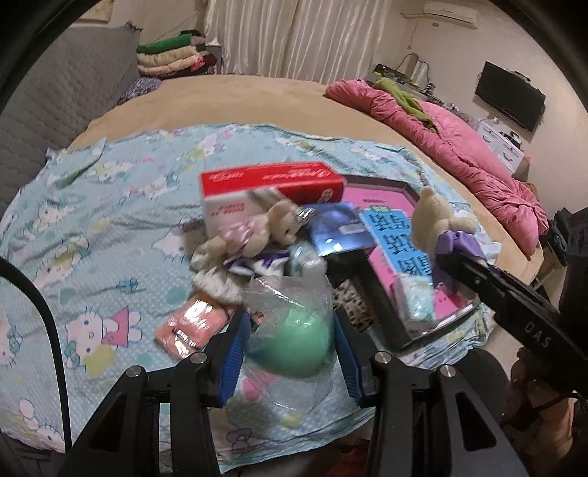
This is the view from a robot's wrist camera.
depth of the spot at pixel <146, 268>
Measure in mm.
233 mm
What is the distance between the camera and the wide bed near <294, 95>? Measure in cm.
91.6 cm
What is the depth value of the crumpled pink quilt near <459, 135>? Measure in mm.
753 mm
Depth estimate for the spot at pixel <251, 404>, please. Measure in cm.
17.2 cm
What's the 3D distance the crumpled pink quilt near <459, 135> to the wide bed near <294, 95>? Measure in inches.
33.3 in
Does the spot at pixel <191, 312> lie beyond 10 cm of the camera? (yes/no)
yes
